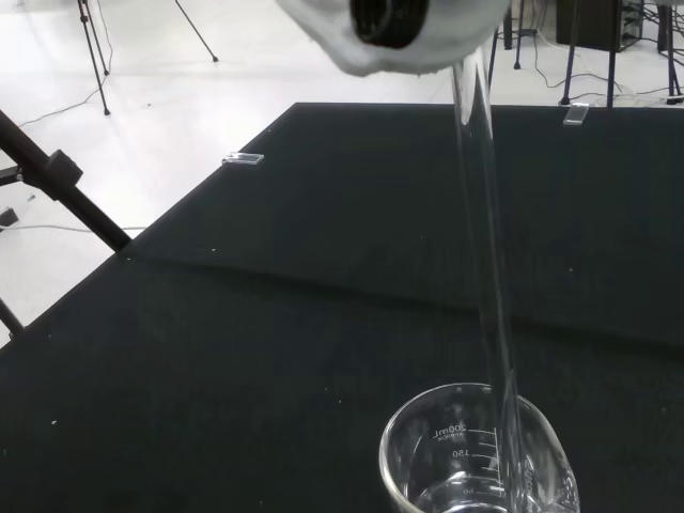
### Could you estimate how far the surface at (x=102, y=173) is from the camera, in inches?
99.0 inches

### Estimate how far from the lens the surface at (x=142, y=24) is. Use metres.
4.218 metres

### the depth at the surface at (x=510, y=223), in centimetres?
53.1 centimetres

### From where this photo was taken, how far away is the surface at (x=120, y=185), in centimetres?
240.8 centimetres

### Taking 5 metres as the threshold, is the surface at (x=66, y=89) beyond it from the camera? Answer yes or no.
no

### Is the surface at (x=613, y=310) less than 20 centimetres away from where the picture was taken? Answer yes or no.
no

